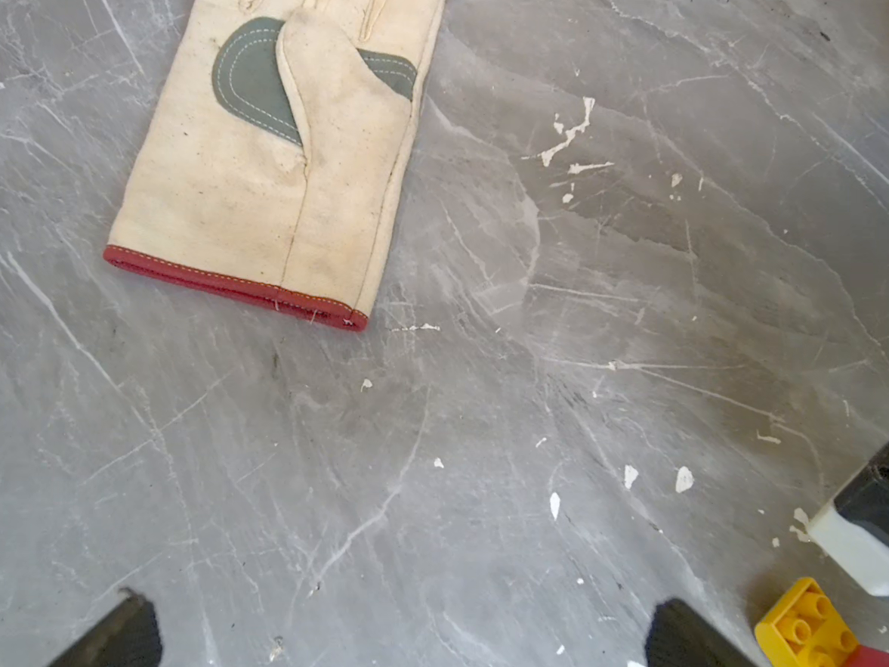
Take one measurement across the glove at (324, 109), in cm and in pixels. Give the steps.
Real size ≈ 13.2 cm
Edges: (172, 67), (414, 135)
Size in the image = √((414 − 172)² + (135 − 67)²) = 251 px
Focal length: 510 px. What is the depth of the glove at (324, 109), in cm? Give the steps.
Distance from the camera = focal length × real size / size in the image = 510 × 13.2 / 251 = 26.8 cm
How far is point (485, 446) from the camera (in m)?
0.249
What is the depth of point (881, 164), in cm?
34.4
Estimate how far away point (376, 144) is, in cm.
27.0
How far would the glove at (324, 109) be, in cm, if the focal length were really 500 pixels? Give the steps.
Distance from the camera = focal length × real size / size in the image = 500 × 13.2 / 251 = 26.3 cm
